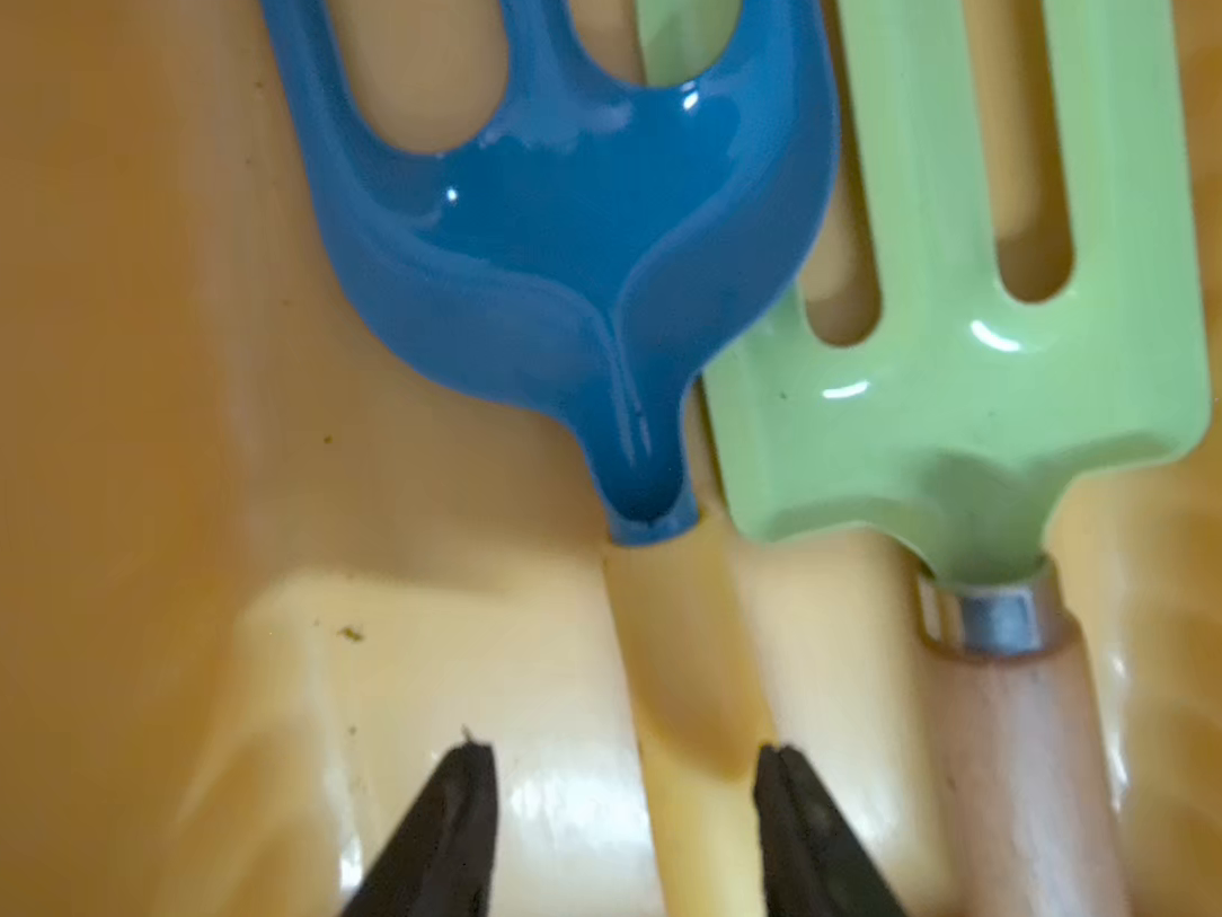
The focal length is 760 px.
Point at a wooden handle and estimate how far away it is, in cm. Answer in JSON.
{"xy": [1012, 712], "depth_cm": 10.6}
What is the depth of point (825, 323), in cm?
11.3
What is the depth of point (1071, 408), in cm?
10.8
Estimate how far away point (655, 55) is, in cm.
10.5
